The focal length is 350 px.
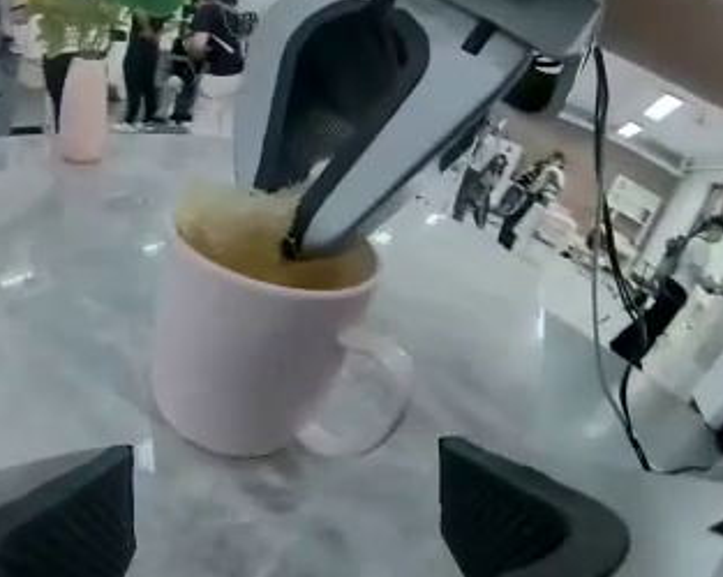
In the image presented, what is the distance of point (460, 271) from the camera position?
1.453 ft

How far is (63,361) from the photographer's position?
0.13 metres

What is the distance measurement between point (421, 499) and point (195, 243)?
0.15 metres

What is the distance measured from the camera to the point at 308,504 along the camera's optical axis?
0.428 feet

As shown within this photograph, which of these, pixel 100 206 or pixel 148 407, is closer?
pixel 148 407

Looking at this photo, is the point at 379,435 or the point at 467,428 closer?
the point at 379,435

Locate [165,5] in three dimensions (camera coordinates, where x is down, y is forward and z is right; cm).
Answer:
(-30.7, 26.9, -19.6)

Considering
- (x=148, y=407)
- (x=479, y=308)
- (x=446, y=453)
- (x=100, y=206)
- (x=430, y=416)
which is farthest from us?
(x=479, y=308)

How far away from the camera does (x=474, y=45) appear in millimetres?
114

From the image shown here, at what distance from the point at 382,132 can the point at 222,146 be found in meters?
0.60

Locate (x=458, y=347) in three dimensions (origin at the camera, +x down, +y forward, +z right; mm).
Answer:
(47, 282, 78)

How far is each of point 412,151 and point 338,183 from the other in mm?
28

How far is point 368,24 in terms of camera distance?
124mm

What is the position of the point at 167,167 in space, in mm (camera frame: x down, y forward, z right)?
(-167, 409, -259)

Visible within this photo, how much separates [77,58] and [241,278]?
0.41m

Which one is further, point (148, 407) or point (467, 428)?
point (467, 428)

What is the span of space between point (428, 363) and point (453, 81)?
0.18 m

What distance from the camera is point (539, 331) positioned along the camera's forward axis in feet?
1.22

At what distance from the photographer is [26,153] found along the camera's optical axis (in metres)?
0.30

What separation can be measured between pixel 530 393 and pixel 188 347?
25.2 centimetres

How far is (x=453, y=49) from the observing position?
0.375ft

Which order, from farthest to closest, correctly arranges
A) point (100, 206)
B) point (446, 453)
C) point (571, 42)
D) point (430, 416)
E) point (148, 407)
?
point (100, 206) > point (430, 416) > point (148, 407) > point (571, 42) > point (446, 453)

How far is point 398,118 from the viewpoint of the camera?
0.12 meters
